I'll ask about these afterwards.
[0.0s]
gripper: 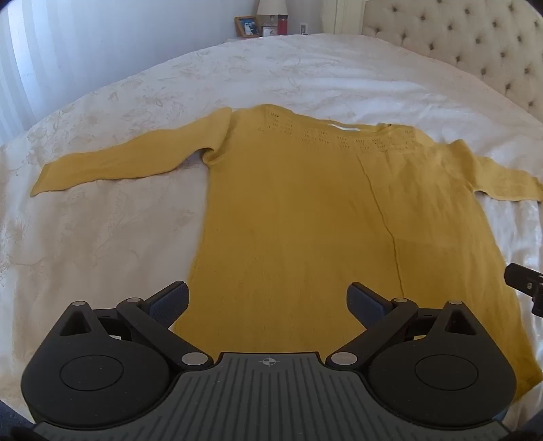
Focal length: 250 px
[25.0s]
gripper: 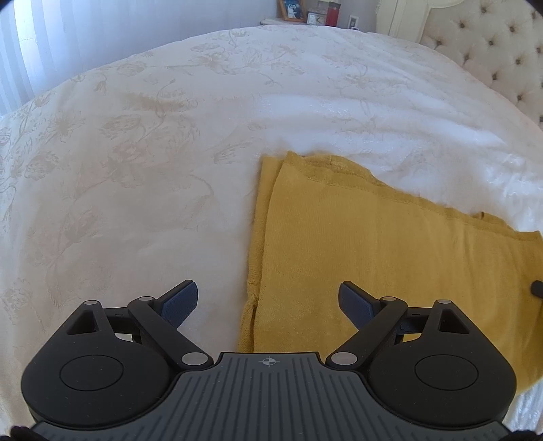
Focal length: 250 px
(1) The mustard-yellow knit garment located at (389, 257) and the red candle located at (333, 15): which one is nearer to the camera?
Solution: mustard-yellow knit garment
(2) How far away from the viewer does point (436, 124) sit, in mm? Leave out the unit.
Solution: 362
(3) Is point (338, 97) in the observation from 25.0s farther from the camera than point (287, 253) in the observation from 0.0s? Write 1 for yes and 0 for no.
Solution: 1
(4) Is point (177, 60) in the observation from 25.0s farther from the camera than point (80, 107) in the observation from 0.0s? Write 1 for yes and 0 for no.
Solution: 0
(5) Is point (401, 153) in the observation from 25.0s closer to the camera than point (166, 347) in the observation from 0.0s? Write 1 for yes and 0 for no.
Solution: 0
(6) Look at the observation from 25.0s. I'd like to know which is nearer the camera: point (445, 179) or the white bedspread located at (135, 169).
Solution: white bedspread located at (135, 169)
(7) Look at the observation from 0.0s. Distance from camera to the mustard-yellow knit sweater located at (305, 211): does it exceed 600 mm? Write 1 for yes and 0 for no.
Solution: 0
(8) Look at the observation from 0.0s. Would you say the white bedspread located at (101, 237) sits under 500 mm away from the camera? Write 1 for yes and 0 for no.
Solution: 1
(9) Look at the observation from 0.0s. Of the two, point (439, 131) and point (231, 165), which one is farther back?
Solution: point (439, 131)
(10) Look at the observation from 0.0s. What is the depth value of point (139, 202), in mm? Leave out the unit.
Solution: 286
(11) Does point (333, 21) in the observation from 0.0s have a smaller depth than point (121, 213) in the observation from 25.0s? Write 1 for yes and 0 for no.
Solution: 0
